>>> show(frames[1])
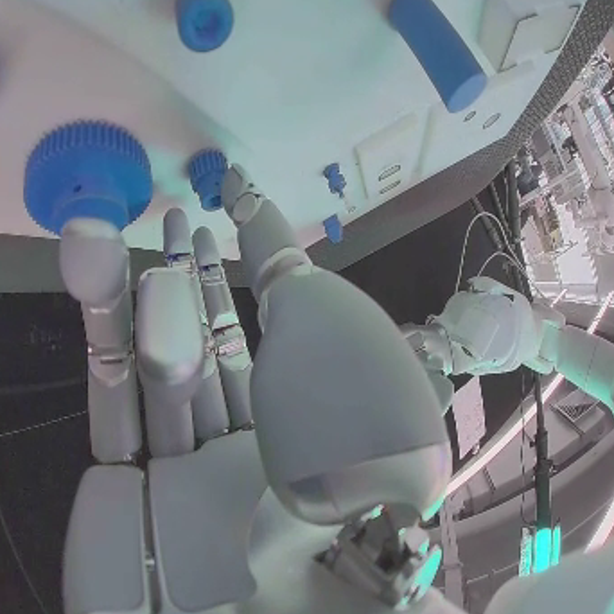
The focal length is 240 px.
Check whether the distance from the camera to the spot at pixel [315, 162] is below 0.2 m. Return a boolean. true
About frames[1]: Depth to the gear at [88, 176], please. roughly 0.062 m
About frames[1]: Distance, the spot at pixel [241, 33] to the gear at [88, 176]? roughly 0.072 m
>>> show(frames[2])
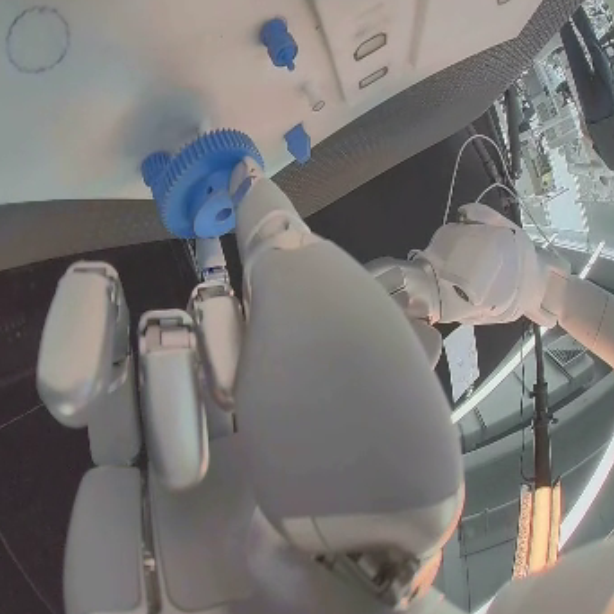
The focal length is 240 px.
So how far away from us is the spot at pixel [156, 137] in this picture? roughly 0.111 m
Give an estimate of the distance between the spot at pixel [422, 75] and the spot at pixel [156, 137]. roughly 0.249 m
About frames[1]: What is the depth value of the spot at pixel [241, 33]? roughly 0.058 m
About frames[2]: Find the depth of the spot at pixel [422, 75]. roughly 0.189 m
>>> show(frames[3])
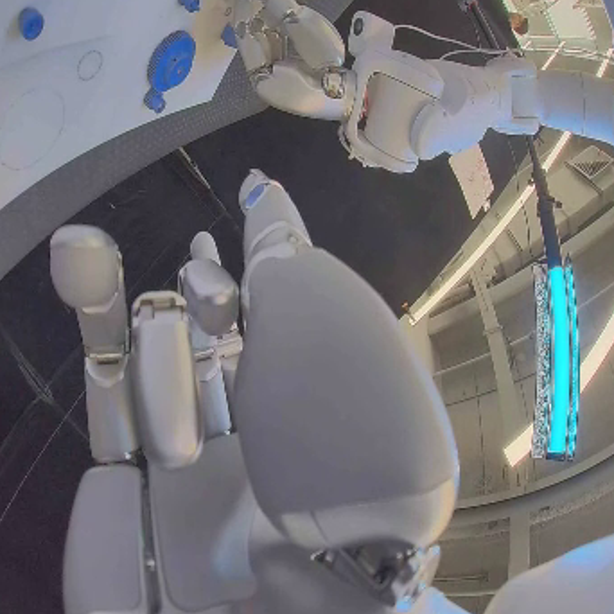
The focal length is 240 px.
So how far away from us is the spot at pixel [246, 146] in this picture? roughly 0.865 m
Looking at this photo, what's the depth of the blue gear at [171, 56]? roughly 0.164 m
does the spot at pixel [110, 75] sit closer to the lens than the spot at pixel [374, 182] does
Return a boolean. true
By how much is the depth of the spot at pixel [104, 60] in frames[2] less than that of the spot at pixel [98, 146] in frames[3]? 0.125 m
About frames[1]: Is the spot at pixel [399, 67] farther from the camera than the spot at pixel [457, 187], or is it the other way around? the spot at pixel [457, 187]
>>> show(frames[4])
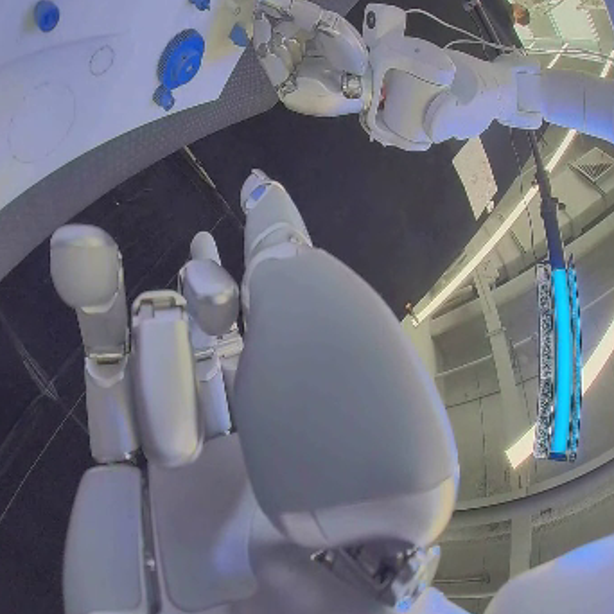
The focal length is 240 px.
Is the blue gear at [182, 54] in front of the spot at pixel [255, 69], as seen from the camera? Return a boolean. true
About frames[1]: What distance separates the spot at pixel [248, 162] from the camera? roughly 0.131 m
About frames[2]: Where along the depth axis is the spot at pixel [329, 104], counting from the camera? roughly 0.181 m
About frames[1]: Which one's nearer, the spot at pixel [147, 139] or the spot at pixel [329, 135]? the spot at pixel [147, 139]
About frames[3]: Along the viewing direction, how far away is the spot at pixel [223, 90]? roughly 0.352 m
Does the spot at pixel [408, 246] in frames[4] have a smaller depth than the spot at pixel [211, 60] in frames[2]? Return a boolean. false
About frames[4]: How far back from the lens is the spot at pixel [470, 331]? roughly 2.600 m
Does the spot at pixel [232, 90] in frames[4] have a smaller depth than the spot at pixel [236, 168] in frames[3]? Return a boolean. true
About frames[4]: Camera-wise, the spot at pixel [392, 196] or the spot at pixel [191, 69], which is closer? the spot at pixel [191, 69]
